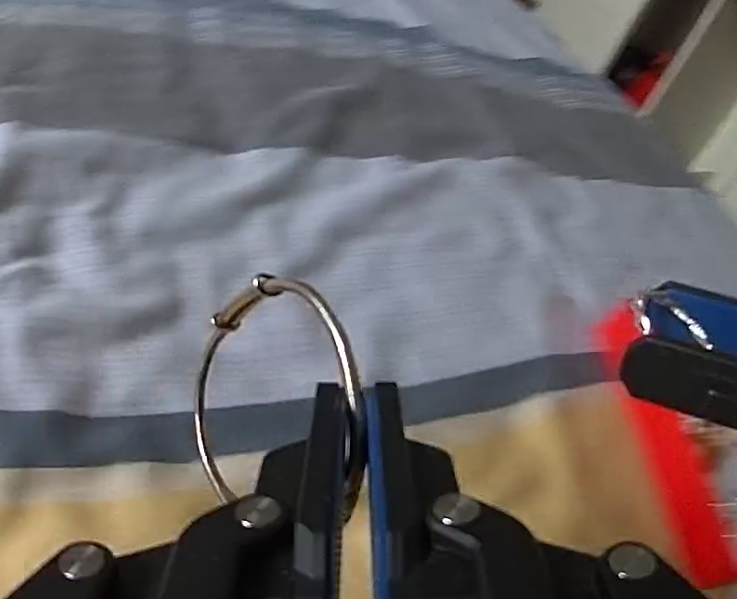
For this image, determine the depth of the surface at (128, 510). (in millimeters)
roughly 190mm
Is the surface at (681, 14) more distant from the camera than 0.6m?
yes
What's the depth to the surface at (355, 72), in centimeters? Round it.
roughly 48cm
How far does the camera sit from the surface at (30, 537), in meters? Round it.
roughly 0.17m
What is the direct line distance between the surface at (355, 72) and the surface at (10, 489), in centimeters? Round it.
roughly 43cm
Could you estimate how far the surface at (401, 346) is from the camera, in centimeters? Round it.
roughly 30cm
